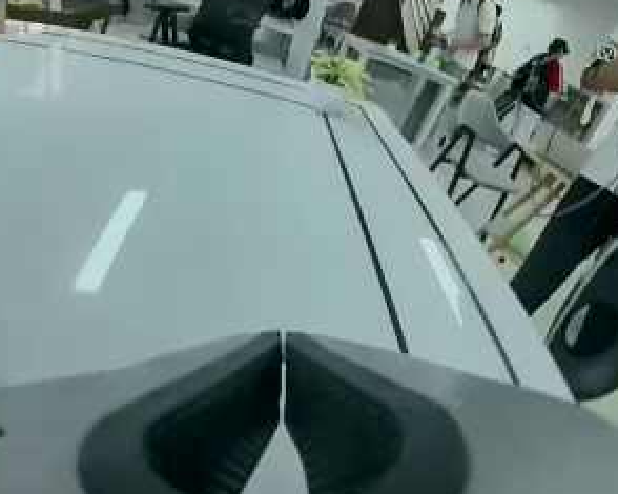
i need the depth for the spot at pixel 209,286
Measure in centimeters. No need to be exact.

roughly 17 centimeters

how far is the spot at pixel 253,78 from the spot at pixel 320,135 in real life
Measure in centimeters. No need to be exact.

roughly 17 centimeters

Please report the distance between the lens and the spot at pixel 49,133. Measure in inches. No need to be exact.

roughly 8 inches

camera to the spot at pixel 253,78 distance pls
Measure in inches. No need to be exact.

roughly 17 inches

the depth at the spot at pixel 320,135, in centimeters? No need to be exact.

roughly 35 centimeters

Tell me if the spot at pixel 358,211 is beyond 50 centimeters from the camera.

nope

